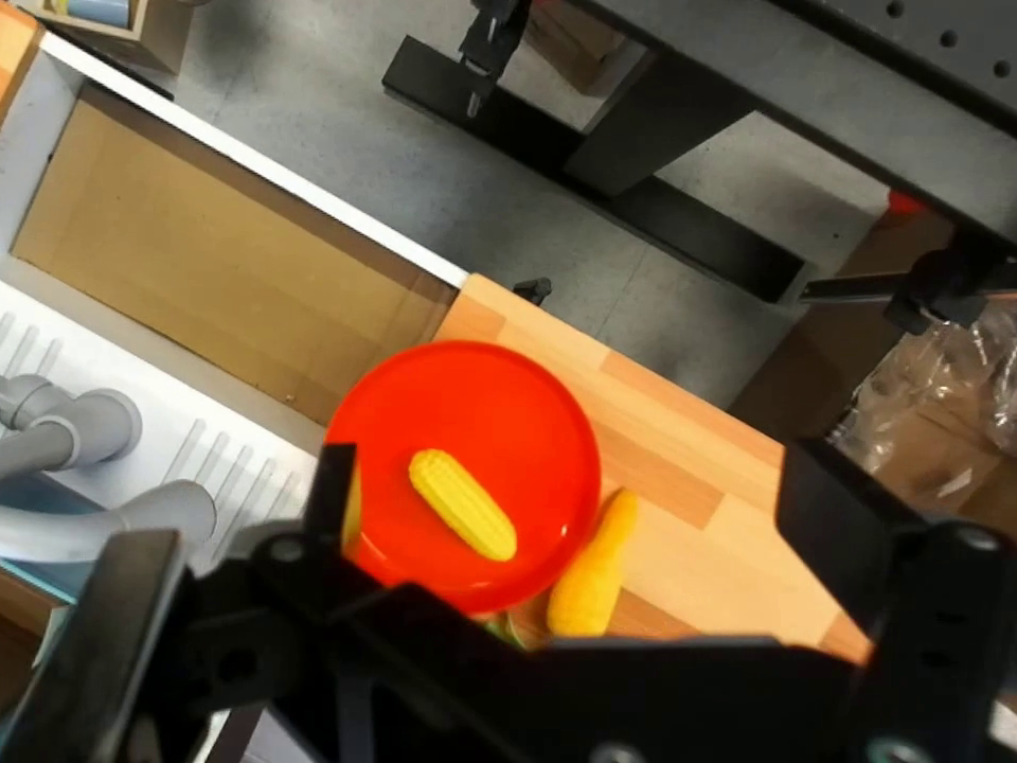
Taking its longest dimension, the cob measures about 9.6 cm.
The physical width of the cob comes out to 3.5 cm.
Ranking the plate and the faucet by depth, the farther comes out as the plate.
